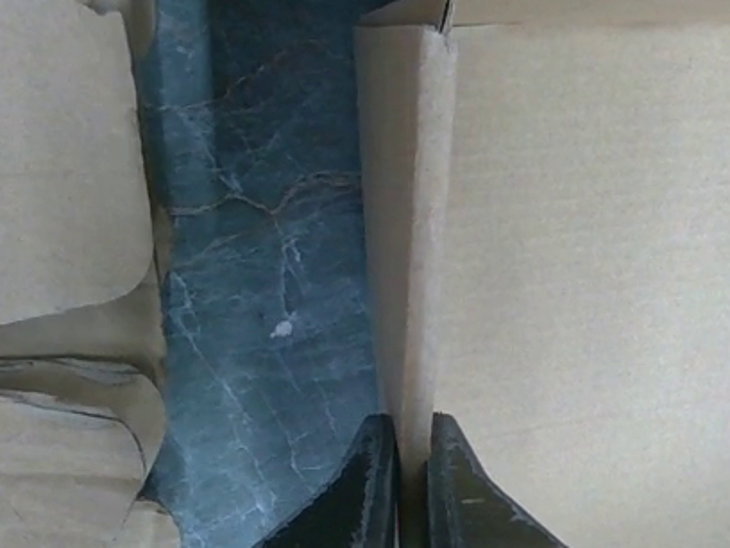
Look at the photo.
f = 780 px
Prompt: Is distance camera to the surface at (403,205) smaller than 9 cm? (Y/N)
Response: N

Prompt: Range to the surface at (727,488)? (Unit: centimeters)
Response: 20.1

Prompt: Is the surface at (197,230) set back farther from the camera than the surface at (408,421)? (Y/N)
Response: Y

